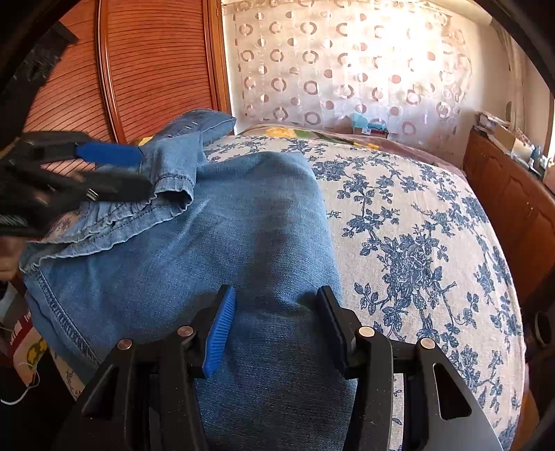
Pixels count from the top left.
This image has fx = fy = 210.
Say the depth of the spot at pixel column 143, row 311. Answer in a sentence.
The spot at pixel column 143, row 311 appears at a camera distance of 11.2 centimeters.

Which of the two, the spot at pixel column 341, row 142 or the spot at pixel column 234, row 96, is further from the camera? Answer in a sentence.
Of the two, the spot at pixel column 341, row 142 and the spot at pixel column 234, row 96, the farther is the spot at pixel column 234, row 96.

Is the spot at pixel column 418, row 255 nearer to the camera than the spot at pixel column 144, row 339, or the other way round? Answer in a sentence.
Looking at the spot at pixel column 144, row 339 and the spot at pixel column 418, row 255, what sits nearer the lens is the spot at pixel column 144, row 339.

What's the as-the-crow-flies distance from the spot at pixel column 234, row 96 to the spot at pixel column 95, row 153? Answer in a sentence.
A straight line from the spot at pixel column 234, row 96 to the spot at pixel column 95, row 153 would be 230.7 centimeters long.

